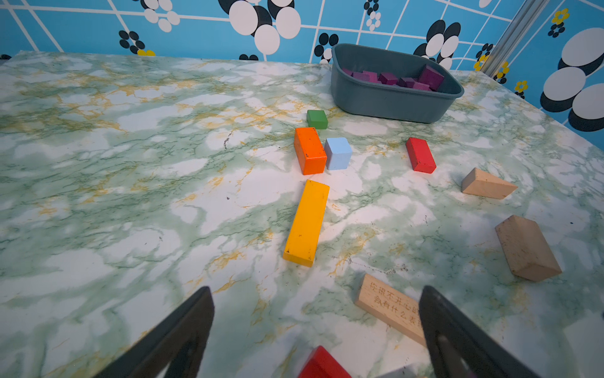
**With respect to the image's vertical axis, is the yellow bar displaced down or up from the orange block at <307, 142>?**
Down.

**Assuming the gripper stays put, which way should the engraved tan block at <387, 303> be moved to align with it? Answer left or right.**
Left.

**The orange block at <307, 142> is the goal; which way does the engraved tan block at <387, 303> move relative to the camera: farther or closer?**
Farther.

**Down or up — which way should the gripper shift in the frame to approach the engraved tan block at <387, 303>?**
Down.

